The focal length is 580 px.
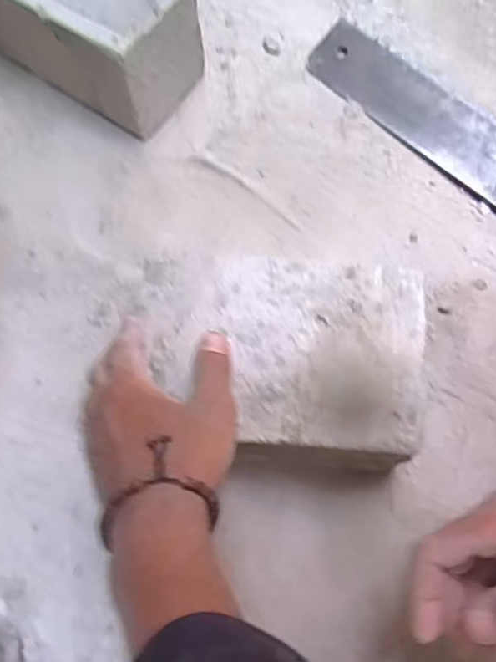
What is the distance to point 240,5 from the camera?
62.2 cm

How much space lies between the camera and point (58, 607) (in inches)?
17.35

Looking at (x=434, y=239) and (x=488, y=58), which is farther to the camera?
(x=488, y=58)

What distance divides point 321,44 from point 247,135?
120mm

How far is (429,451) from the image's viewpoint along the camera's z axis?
45.8cm

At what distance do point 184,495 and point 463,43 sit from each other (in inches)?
21.36

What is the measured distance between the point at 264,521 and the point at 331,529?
0.180 feet

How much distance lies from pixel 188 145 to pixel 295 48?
0.499 feet

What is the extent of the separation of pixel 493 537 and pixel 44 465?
13.97 inches

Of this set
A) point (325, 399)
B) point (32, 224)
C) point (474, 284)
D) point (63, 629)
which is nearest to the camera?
point (325, 399)

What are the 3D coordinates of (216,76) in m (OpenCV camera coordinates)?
(-0.027, -0.241, 0.599)

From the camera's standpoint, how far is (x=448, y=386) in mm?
476

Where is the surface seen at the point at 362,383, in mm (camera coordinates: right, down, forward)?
(79, 36, 385)

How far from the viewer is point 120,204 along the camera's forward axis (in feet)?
1.819

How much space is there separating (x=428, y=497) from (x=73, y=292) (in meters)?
0.350

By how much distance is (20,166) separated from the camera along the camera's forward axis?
57.8 centimetres

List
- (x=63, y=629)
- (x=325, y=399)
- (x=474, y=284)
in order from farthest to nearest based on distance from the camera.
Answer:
(x=474, y=284) > (x=63, y=629) > (x=325, y=399)

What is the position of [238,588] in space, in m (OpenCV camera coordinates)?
(-0.007, 0.201, 0.434)

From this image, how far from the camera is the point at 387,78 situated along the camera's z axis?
1.871ft

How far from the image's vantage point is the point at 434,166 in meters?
0.543

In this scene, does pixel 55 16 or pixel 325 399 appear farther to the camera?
pixel 55 16

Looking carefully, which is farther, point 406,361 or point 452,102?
point 452,102

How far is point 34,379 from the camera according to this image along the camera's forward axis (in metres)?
0.502
